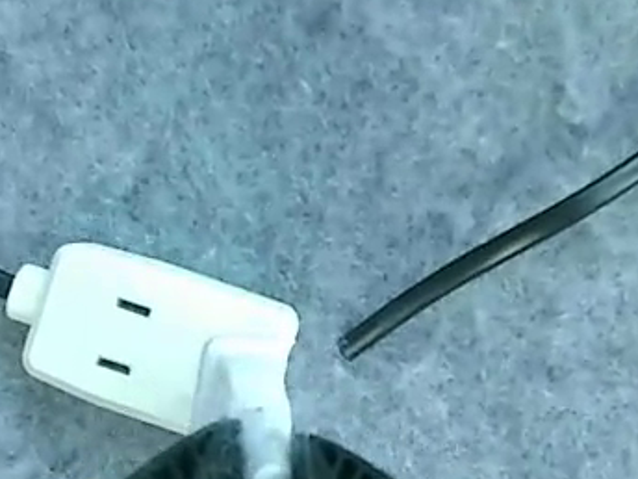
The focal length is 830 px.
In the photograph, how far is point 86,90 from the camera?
6.99 inches

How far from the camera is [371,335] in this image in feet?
0.566

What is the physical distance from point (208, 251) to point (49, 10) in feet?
0.195

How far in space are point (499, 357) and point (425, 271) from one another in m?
0.024

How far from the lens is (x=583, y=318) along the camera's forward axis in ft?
0.575

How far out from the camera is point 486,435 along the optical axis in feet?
0.574

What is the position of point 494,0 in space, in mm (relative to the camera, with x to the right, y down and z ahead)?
(36, -49, 178)

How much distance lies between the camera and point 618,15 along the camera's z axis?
177 mm

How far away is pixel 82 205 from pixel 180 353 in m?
0.044

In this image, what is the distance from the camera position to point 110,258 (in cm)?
15.5

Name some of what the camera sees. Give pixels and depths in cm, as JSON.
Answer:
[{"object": "white plug", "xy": [243, 364], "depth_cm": 14.4}]

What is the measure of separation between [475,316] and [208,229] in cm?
5.9

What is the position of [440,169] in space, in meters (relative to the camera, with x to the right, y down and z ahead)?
(0.025, -0.015, 0.177)

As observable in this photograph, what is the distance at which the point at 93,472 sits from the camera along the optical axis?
175mm

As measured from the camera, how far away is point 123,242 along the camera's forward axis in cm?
17.7
